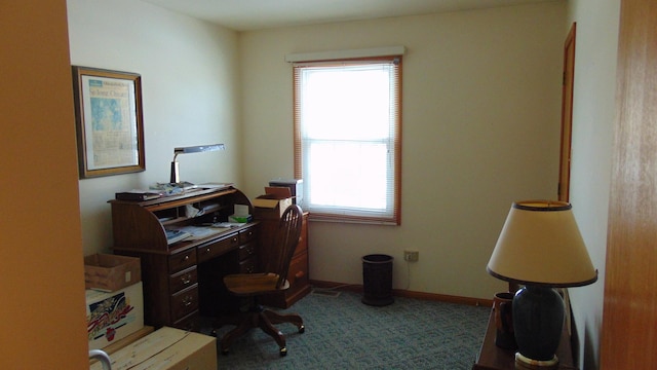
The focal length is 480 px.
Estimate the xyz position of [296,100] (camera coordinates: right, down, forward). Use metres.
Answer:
(-0.30, -0.78, 4.48)

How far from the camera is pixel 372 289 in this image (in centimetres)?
414

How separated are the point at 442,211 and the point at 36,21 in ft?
11.9

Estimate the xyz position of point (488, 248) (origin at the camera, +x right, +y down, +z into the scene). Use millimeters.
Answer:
(1332, 527, 4039)

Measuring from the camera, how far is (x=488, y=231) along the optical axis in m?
4.02

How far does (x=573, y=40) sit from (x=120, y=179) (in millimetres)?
3083

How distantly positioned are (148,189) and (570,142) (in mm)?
2816

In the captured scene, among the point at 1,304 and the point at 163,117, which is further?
the point at 163,117

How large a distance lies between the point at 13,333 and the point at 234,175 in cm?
382

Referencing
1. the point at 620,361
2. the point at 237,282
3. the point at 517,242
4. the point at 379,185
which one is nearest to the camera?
the point at 620,361

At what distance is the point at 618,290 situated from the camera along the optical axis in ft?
2.76

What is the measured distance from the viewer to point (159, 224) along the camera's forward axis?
3.02 meters

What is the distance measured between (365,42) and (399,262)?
1957 millimetres

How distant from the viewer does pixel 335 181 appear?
448 centimetres

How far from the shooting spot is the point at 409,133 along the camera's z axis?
4.17 metres

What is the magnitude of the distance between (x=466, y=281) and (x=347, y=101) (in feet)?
6.14

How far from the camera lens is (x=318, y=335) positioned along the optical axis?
11.6ft

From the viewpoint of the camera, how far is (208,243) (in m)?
3.36

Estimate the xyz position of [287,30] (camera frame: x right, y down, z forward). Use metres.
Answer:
(-0.37, -1.42, 4.46)

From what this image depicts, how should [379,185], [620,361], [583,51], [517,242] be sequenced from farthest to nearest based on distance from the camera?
1. [379,185]
2. [583,51]
3. [517,242]
4. [620,361]

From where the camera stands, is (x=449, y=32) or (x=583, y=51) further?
(x=449, y=32)

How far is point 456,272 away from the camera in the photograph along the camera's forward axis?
4164mm

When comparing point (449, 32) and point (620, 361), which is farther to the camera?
point (449, 32)
